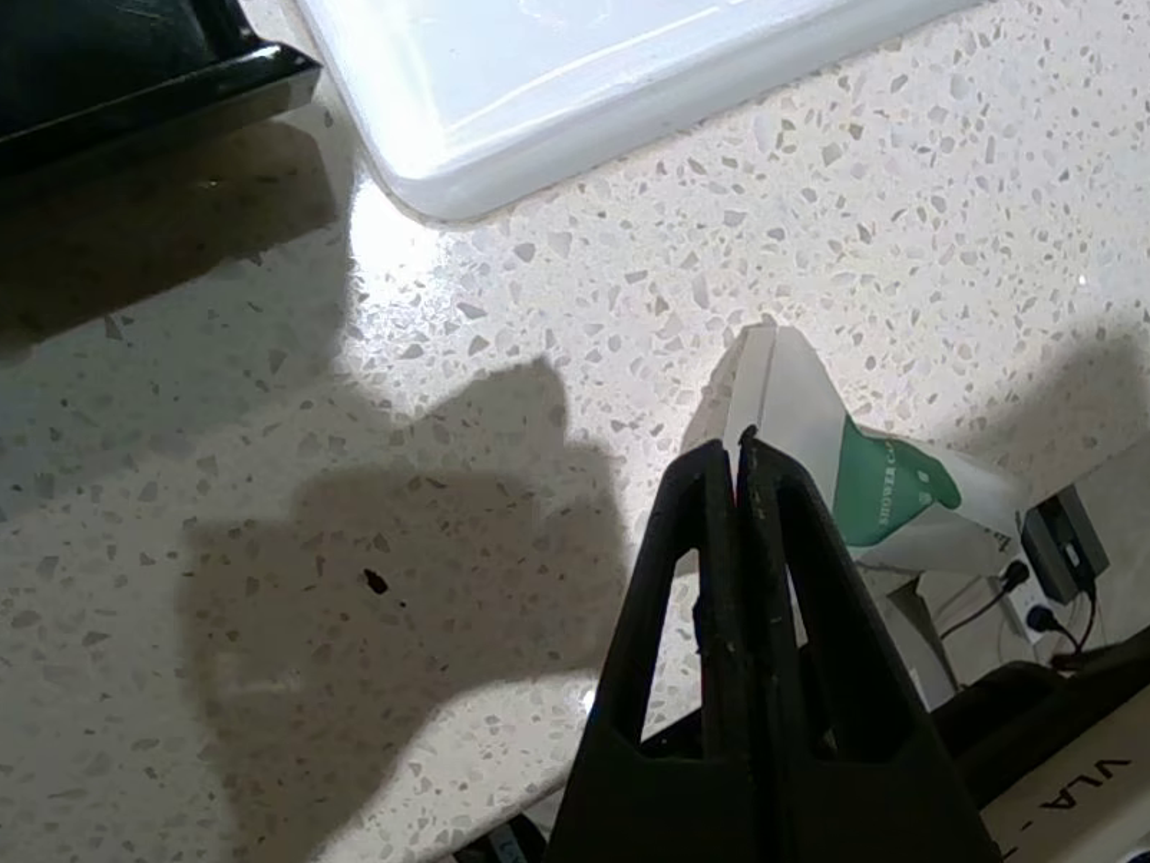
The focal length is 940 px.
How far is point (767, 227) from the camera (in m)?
0.209
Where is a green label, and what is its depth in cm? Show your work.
Position in the image: (894, 480)
Endpoints: (862, 431), (904, 524)
Span in pixels = √((904 − 862)² + (524 − 431)²) = 102 px
Real span ≈ 2.1 cm
Depth = focal length × real span / span in pixels = 940 × 2.1 / 102 = 19.4 cm
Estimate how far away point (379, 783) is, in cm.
21.2
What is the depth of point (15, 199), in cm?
13.1
